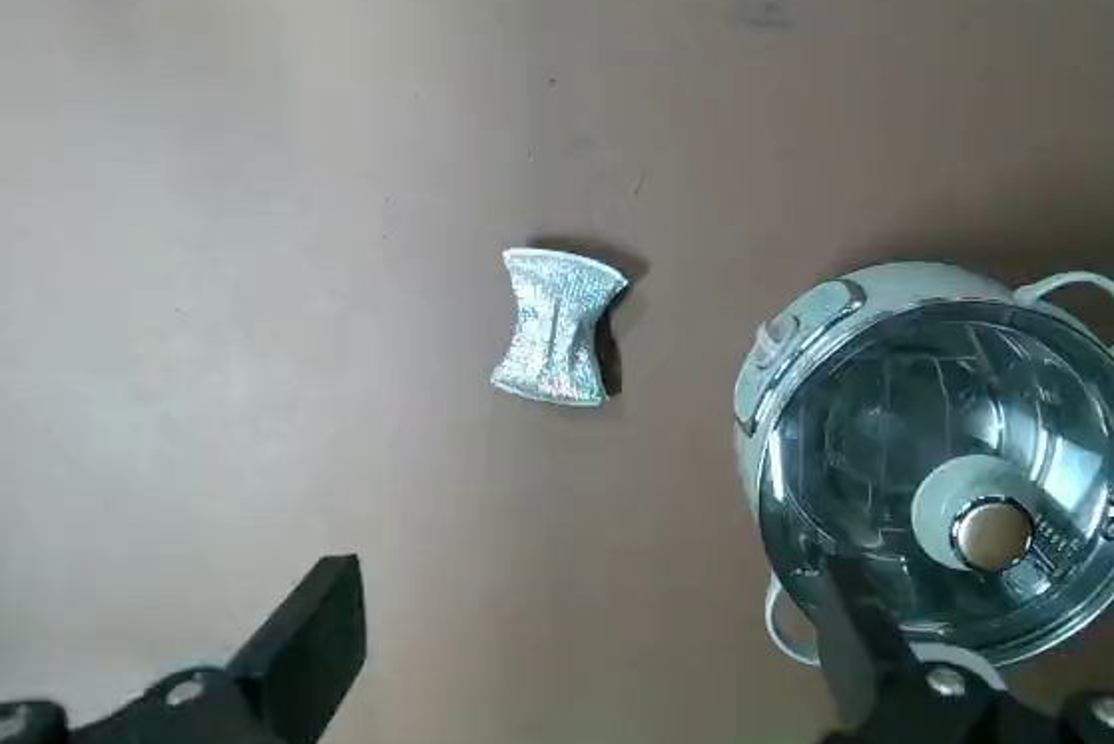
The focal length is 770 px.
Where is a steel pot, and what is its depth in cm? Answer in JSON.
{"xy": [941, 429], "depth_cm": 57.3}
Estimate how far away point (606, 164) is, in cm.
57.6
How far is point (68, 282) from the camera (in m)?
0.616
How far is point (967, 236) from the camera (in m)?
0.571
